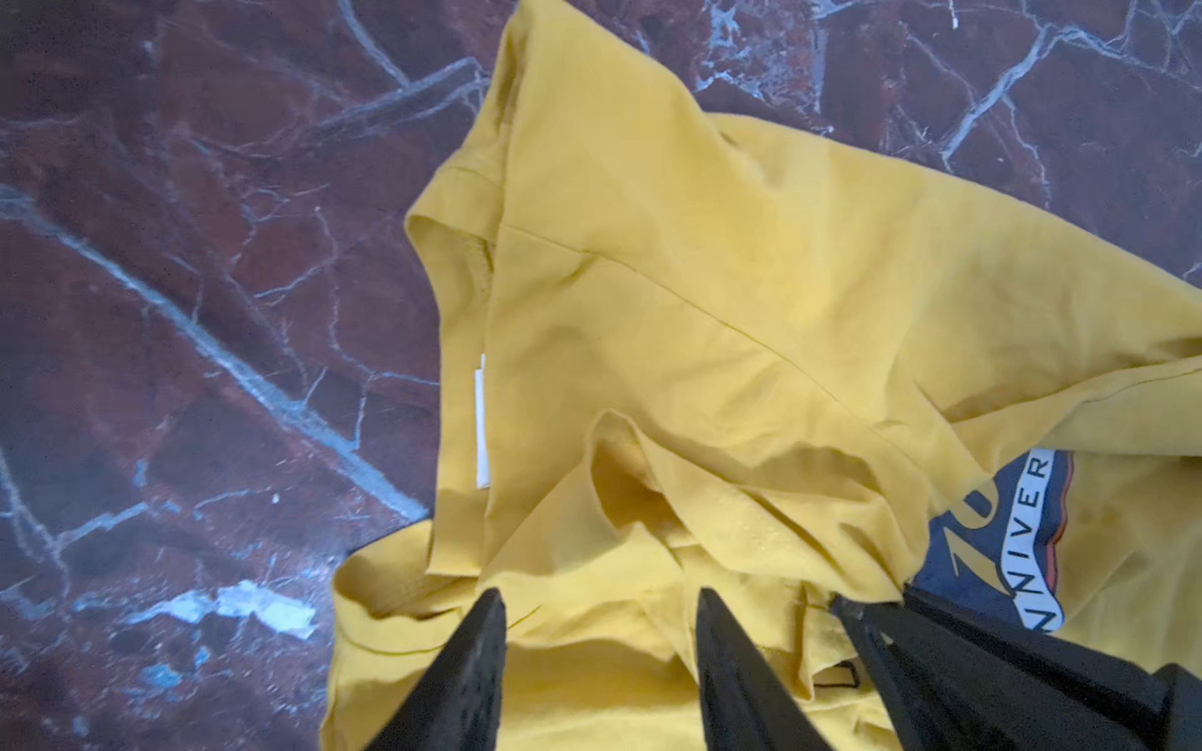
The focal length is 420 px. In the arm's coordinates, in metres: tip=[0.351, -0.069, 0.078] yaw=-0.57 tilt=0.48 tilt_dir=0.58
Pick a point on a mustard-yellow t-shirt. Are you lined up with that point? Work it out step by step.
Mustard-yellow t-shirt: pixel (778, 330)
Going straight down, the gripper lands at: (568, 543)
Gap right in the picture ~ 0.085 m
Gap up in the picture ~ 0.064 m
Picture right, in the arm's axes = (cos(yaw), sin(yaw)) = (cos(-0.57), sin(-0.57)) = (0.842, -0.540)
Picture up, in the arm's axes = (-sin(yaw), cos(yaw)) = (0.540, 0.842)
Move = gap right * picture right + gap up * picture up = 0.085 * (0.842, -0.540) + 0.064 * (0.540, 0.842) = (0.106, 0.008) m
Goal = tip + move = (0.351, -0.069) + (0.106, 0.008) = (0.457, -0.061) m
Distance to move = sqrt(0.106**2 + 0.008**2) = 0.106 m
Lined up (within 0.02 m)? 0.106 >= 0.02, so no
